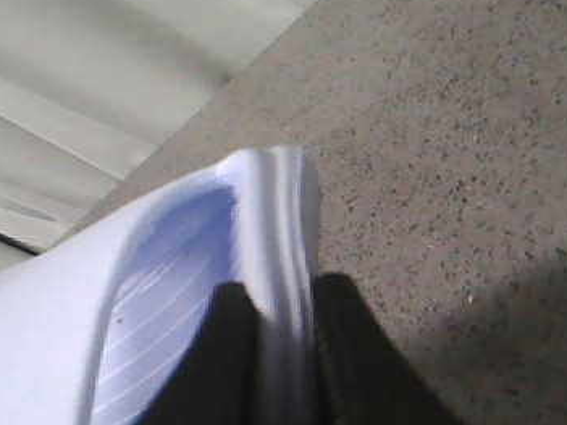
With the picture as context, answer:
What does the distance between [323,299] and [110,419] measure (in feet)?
0.29

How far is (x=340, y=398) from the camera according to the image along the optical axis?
83mm

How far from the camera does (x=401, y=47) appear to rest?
1.444 feet

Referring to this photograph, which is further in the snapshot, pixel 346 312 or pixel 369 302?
pixel 369 302

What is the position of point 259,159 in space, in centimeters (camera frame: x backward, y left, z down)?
(-13.1, 0.4, -0.9)

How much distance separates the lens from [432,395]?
85 mm

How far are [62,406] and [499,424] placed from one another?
0.17m

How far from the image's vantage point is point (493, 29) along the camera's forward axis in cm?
36.9

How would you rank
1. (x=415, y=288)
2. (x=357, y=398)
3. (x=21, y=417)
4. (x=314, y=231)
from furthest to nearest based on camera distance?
(x=415, y=288), (x=21, y=417), (x=314, y=231), (x=357, y=398)

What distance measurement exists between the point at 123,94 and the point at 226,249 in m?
0.57

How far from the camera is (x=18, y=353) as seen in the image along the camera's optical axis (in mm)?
159

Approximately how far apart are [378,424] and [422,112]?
1.064 ft

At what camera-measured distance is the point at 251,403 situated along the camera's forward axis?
85 millimetres

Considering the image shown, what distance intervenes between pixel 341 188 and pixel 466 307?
13.7cm

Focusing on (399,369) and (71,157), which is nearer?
(399,369)

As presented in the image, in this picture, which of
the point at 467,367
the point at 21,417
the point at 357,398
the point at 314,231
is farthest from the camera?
the point at 467,367

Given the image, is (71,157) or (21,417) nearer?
(21,417)

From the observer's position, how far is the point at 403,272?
0.35 m

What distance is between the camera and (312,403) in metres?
0.09

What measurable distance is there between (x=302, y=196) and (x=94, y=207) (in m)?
0.78

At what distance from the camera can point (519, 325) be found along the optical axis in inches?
10.90

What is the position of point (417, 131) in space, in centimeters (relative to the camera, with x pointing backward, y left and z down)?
(-38.6, -6.6, -4.0)

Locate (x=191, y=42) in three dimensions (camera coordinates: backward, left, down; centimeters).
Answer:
(-66.7, 7.9, -14.5)
